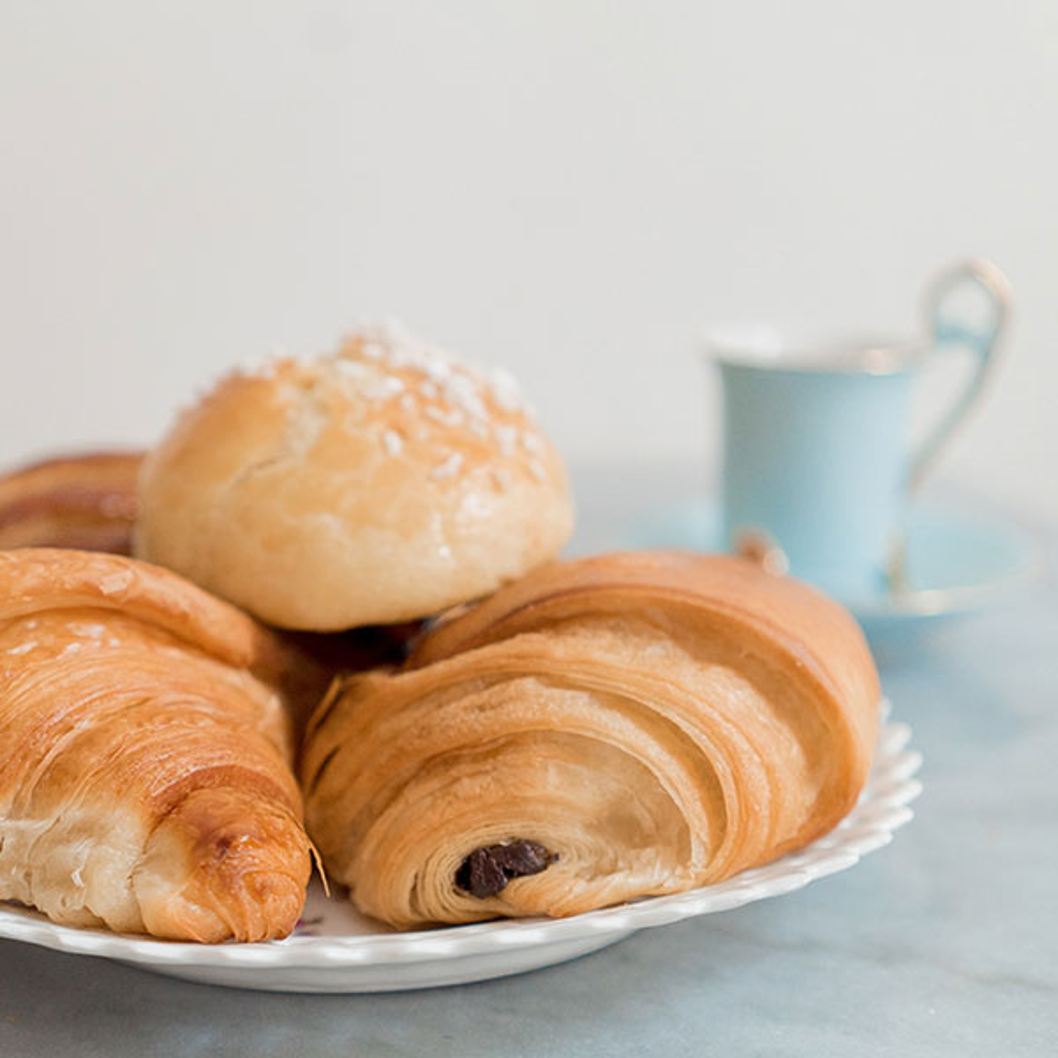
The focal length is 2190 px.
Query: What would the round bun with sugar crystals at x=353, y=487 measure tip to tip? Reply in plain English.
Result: Around 0.088 meters long.
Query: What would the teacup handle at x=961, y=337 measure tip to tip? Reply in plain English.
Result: Around 0.070 meters long.
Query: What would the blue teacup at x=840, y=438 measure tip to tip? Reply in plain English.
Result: Around 0.104 meters long.
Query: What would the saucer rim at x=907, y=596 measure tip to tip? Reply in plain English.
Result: Around 0.105 meters long.
